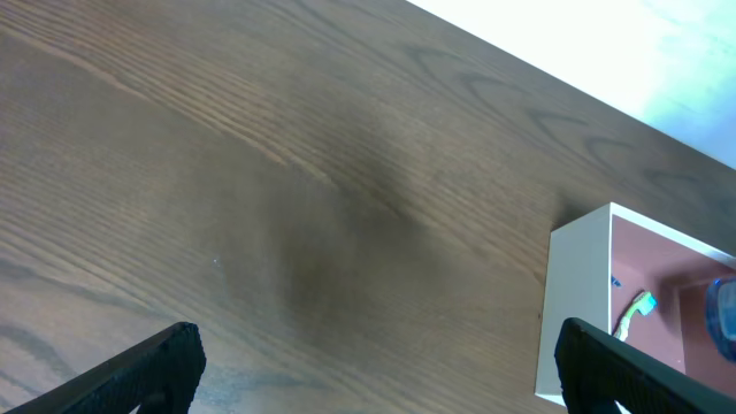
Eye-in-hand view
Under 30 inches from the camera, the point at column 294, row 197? Yes.
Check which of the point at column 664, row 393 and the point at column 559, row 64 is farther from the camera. The point at column 559, row 64.
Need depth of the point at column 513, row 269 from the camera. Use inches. 16.6 inches.
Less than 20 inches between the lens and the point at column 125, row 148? Yes.
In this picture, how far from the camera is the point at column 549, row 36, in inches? 21.1 inches.
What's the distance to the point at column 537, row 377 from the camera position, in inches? 14.9 inches.
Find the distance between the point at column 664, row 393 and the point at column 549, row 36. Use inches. 23.2 inches.
